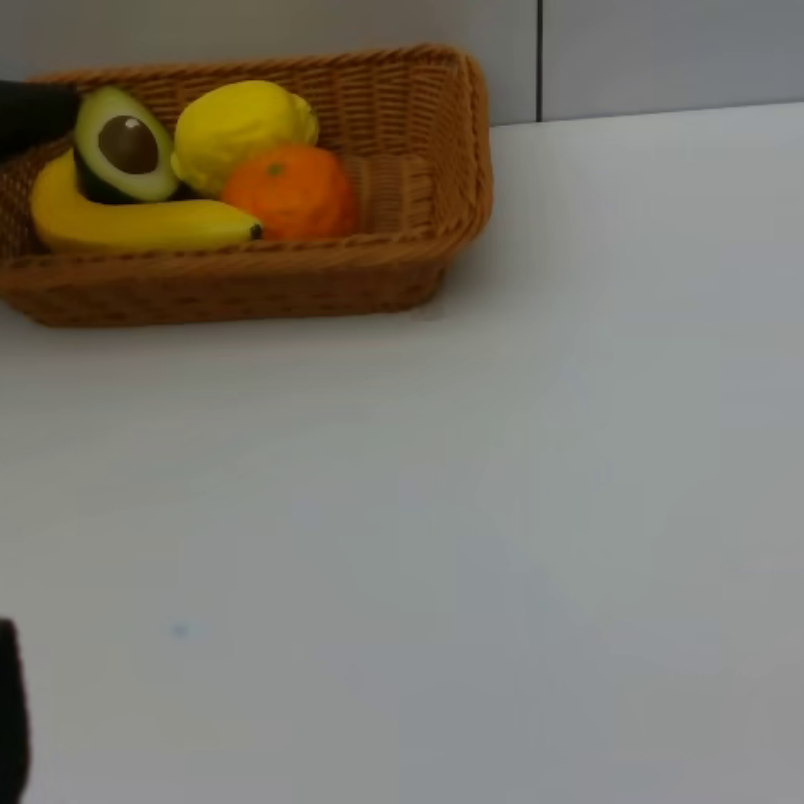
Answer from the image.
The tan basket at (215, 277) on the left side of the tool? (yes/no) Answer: yes
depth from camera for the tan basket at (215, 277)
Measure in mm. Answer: 504 mm
